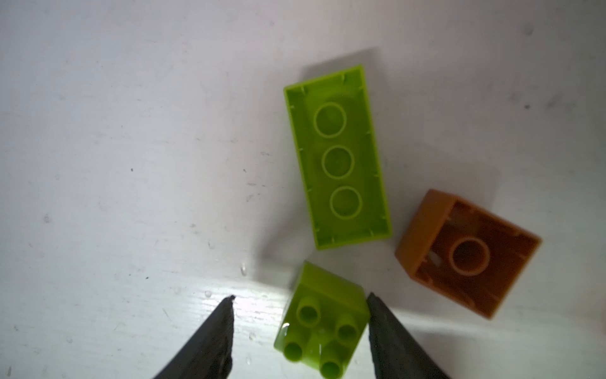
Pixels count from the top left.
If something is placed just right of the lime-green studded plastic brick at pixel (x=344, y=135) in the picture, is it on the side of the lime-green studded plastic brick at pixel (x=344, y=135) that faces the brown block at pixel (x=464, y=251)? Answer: yes
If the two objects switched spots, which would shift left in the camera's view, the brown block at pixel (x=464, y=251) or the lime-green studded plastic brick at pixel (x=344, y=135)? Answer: the brown block
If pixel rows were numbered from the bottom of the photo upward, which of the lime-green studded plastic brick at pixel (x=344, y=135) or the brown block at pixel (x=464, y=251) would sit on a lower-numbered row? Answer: the brown block
